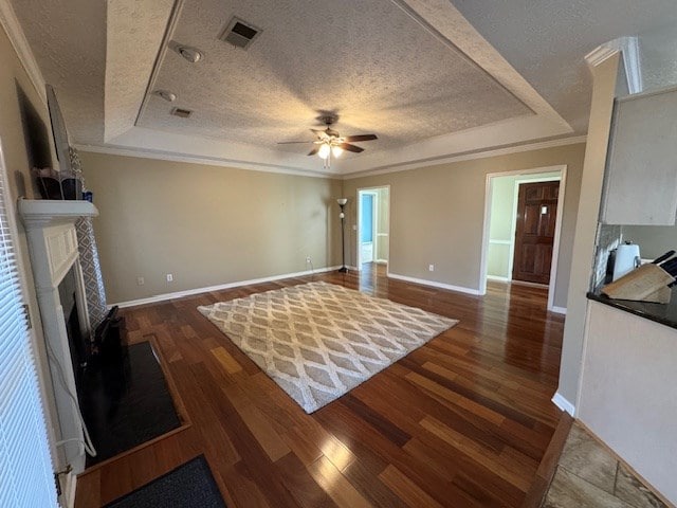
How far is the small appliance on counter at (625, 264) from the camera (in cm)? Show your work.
Endpoints: (638, 245), (606, 283)
Actual size ≈ 34.6 cm
Size in the image = √((638 − 606)² + (283 − 245)²) = 50 px
Focal length ≈ 270 px
Depth = focal length × actual size ÷ size in the image = 270 × 34.6 ÷ 50 = 186.8 cm
